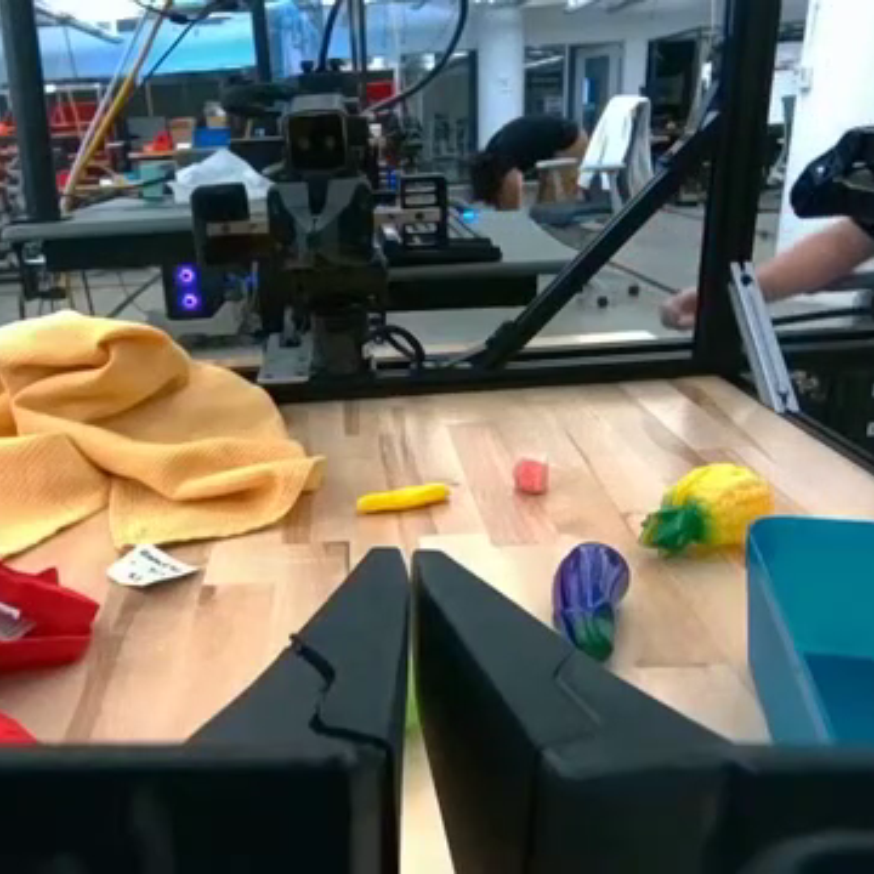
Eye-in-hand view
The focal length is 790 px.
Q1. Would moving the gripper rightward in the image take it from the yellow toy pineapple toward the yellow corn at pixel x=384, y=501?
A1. No

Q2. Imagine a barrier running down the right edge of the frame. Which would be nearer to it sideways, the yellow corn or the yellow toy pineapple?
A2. The yellow toy pineapple

